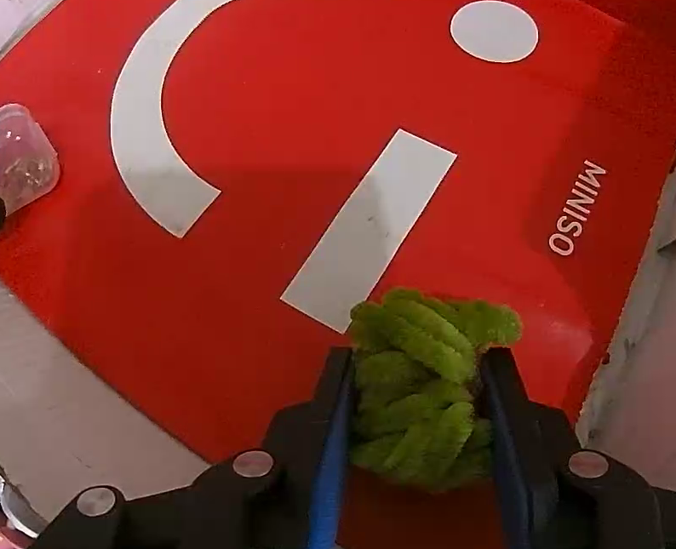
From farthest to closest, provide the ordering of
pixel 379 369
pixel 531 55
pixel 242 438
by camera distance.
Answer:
pixel 531 55 → pixel 242 438 → pixel 379 369

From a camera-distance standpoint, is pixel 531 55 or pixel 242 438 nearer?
pixel 242 438

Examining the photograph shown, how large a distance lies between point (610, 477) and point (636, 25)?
18.8 cm

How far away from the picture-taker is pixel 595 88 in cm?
16.5

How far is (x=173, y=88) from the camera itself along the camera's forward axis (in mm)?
180

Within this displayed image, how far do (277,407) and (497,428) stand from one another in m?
0.07

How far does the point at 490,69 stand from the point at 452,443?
0.437 feet

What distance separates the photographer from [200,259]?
0.16m

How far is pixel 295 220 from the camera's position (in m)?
0.16

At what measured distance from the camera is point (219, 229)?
6.31 inches

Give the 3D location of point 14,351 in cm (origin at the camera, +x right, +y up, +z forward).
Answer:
(-10.4, -2.6, 14.5)

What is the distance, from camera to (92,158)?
173mm

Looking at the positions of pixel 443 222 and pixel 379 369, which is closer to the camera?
pixel 379 369

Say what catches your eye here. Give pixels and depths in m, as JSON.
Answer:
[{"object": "green yarn", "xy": [421, 386], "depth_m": 0.111}]

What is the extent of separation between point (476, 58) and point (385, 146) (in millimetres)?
51

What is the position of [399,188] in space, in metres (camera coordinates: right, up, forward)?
(0.019, 0.026, 0.159)

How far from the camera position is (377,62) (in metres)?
0.18

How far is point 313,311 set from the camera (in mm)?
149
